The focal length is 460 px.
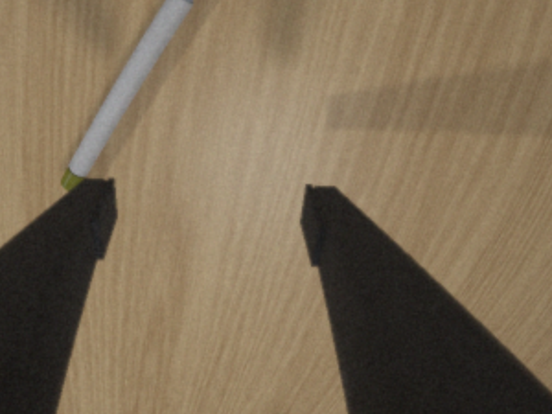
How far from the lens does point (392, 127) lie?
16.6 cm

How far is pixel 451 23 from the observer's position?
0.14 m

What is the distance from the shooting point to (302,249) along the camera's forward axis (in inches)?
7.74

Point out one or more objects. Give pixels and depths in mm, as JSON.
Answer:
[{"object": "pen", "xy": [131, 78], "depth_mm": 135}]

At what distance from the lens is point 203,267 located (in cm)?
19.8

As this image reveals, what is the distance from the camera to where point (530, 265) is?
0.23 meters

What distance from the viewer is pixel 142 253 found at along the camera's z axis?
0.623 ft

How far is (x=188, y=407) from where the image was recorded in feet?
0.90

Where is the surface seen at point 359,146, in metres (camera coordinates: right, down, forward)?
(0.032, -0.022, 0.169)

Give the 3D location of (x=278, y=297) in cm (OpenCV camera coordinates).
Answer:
(0.2, 4.3, 21.4)

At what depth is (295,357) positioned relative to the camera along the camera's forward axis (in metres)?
0.25
